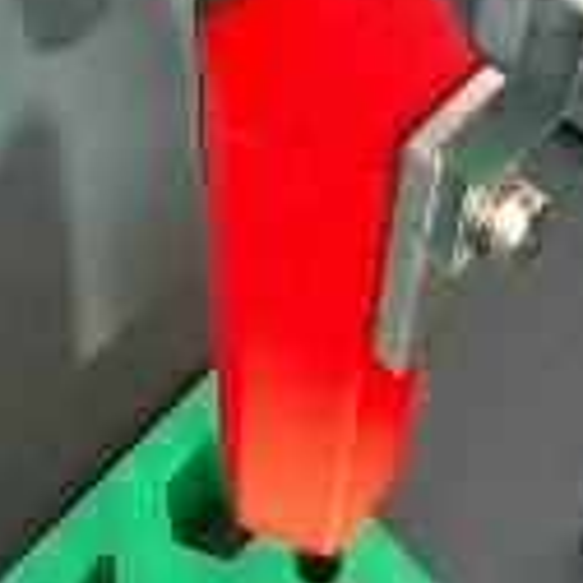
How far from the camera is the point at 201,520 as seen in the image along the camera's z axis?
38.2 centimetres

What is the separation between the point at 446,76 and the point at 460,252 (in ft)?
0.10

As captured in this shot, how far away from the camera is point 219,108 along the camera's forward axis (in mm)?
123

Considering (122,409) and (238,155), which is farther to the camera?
(122,409)

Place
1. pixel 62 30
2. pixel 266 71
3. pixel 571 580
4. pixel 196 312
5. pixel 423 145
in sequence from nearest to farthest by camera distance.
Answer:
pixel 423 145
pixel 266 71
pixel 571 580
pixel 62 30
pixel 196 312

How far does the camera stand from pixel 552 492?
39.3 centimetres

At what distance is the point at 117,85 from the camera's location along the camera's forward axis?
40.6 centimetres

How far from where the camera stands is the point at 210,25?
0.13 m

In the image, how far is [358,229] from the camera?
0.12m

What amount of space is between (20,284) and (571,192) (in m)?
0.37

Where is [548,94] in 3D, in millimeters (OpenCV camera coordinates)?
(34, -19, 99)

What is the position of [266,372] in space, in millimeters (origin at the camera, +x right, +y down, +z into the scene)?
(-5, 12, 145)

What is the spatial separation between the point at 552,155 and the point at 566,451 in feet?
0.65

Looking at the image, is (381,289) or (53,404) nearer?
(381,289)

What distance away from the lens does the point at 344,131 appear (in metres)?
0.12

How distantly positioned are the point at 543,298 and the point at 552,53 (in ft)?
1.29

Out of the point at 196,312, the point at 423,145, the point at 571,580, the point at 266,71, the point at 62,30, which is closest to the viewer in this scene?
the point at 423,145

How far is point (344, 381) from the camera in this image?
14.1cm

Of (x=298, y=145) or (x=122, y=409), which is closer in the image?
(x=298, y=145)

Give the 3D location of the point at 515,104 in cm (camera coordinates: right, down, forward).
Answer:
(3.1, -1.9, 10.2)

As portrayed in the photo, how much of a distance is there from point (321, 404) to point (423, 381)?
0.29 metres

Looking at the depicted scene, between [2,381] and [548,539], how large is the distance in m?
0.29

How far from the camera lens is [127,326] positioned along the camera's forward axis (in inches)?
15.83
